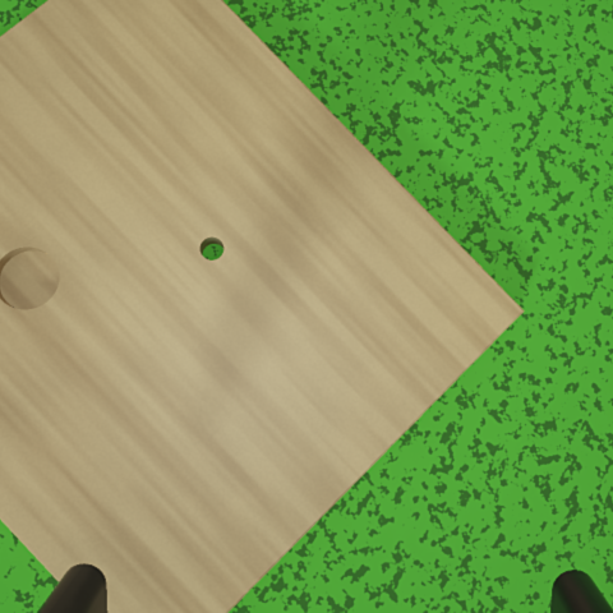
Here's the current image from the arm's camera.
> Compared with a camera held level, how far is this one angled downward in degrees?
about 81°
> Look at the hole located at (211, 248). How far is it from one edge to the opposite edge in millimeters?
about 7 mm
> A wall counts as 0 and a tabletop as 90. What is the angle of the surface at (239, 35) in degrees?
about 90°
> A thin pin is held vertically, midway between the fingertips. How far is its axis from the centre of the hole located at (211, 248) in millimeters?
about 93 mm
